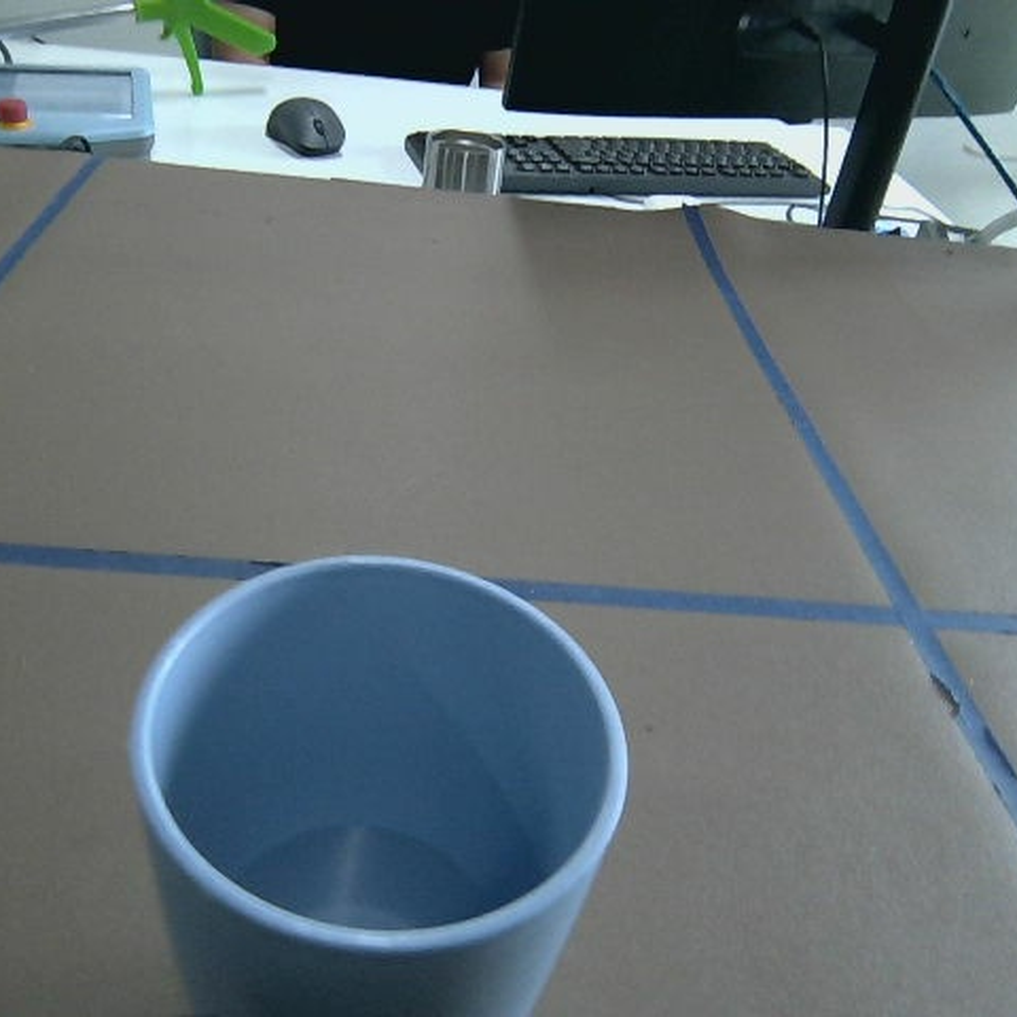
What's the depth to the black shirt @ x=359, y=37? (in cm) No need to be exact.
140 cm

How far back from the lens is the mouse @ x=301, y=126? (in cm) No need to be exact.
101 cm

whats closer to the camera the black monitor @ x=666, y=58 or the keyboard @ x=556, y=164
the black monitor

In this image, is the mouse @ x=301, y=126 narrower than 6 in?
yes

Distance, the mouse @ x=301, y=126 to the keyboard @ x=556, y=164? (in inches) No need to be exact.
10 in

